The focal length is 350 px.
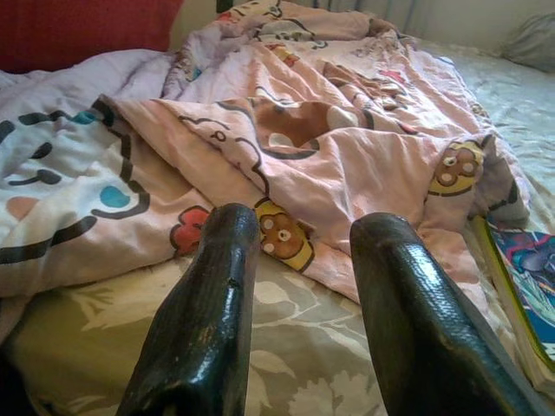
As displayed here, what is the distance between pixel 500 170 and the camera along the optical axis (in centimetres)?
40.2

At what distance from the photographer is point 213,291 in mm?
63

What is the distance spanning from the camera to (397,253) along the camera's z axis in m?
0.073

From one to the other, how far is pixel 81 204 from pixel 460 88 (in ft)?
2.782

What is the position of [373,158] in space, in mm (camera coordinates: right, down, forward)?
(112, -58, 407)

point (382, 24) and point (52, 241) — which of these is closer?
point (52, 241)

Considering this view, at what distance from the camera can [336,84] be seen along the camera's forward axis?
695mm

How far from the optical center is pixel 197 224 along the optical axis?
31.5cm

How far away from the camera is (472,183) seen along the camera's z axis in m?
0.362

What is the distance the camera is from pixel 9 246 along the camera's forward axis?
233 mm

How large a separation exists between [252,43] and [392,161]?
577 millimetres

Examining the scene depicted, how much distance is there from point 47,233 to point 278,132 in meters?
0.267

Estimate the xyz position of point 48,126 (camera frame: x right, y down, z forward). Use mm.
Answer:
(-219, -77, 331)

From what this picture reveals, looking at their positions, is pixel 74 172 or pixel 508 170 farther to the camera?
pixel 508 170

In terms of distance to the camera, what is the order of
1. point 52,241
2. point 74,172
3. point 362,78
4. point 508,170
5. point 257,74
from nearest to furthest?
1. point 52,241
2. point 74,172
3. point 508,170
4. point 257,74
5. point 362,78

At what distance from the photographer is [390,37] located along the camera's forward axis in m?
1.036

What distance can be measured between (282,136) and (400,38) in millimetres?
870

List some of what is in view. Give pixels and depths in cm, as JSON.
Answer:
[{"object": "blanket", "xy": [346, 130], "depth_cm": 41.1}]
